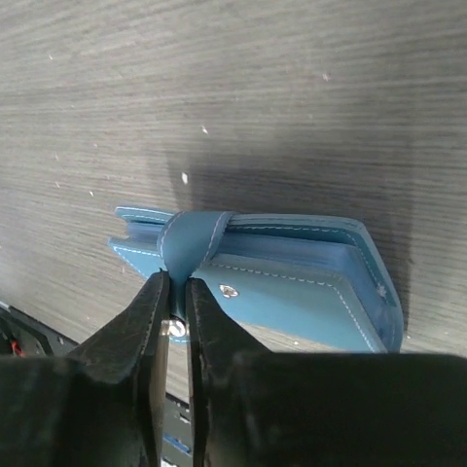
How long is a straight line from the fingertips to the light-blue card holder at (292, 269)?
around 4.1 cm
